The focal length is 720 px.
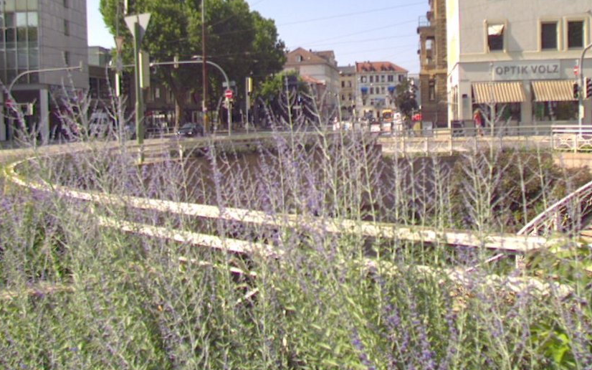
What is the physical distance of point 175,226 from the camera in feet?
57.3

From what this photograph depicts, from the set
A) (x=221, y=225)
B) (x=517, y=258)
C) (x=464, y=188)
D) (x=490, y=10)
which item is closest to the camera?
(x=221, y=225)

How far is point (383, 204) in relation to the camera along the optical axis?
23.8 m

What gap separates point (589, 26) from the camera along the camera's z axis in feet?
145

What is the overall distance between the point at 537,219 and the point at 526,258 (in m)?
1.28

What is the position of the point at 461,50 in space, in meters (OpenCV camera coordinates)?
(10.53, -8.30, 45.05)

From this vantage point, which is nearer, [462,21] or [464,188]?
[464,188]

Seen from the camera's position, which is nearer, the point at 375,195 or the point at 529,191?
the point at 529,191

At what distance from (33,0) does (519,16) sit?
4399 centimetres

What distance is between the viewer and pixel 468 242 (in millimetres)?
22105

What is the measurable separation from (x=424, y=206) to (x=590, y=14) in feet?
88.6

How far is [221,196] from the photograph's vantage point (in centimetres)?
1930

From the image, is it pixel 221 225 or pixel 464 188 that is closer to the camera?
pixel 221 225

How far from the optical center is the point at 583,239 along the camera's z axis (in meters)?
20.3

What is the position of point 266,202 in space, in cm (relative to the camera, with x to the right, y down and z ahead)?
(-83, 47, 2087)

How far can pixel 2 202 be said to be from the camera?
4.79m

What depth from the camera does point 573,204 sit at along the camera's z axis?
68.2 feet

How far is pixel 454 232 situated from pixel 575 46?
114 ft

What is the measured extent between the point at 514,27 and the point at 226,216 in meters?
31.4

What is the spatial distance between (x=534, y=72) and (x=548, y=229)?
26332mm

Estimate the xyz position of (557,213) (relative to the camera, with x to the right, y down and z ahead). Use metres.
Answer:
(7.42, 0.76, 20.59)

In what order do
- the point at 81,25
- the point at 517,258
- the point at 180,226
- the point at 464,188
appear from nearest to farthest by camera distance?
1. the point at 180,226
2. the point at 517,258
3. the point at 464,188
4. the point at 81,25

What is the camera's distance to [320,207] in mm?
22451
